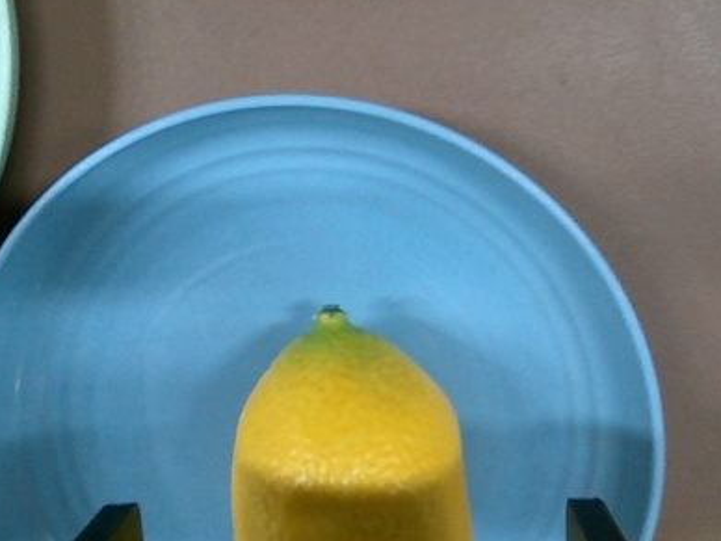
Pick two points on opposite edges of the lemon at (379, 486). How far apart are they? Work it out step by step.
Actual size ≈ 5.5 cm
Edges: (232, 503), (465, 477)
Size in pixels = √((465 − 232)² + (503 − 477)²) = 234 px
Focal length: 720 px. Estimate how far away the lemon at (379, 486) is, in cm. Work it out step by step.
Depth = focal length × actual size / size in pixels = 720 × 5.5 / 234 = 16.9 cm
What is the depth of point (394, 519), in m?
0.158
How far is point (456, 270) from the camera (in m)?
0.198
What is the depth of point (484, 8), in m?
0.201
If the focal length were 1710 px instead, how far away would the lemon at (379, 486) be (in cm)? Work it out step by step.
Depth = focal length × actual size / size in pixels = 1710 × 5.5 / 234 = 40.2 cm
